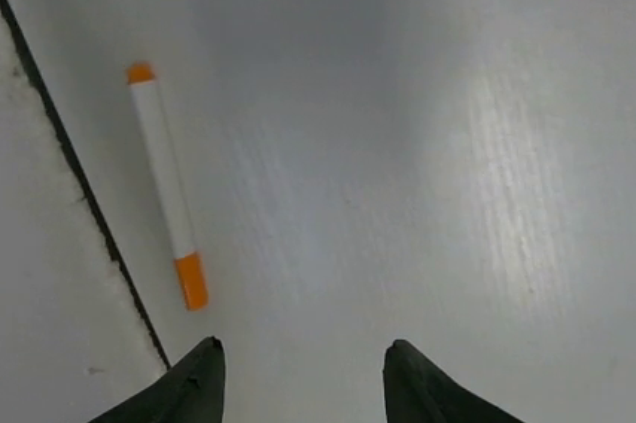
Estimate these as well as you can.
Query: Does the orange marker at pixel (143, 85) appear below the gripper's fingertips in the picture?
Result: No.
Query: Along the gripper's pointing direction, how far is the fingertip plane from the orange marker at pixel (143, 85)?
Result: Roughly 15.7 centimetres ahead of the tips.
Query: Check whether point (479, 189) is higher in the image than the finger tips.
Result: Yes.
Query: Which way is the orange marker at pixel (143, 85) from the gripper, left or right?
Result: From what I can see, left.
